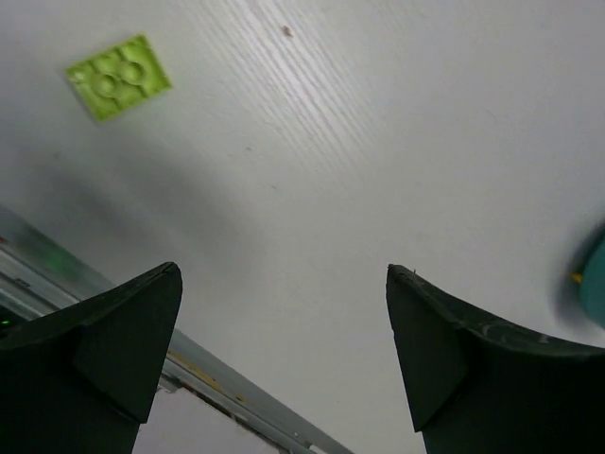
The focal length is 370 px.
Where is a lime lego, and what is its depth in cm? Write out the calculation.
Position in the image: (118, 78)
Opposite edges: (80, 98), (156, 57)
Span in pixels = sqrt((156 - 80)^2 + (98 - 57)^2) = 86 px
Real span: about 4.7 cm
Distance = focal length * real span / span in pixels = 370 * 4.7 / 86 = 20.2 cm
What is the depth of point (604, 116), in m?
0.346
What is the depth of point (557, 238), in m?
0.389
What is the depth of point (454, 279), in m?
0.366
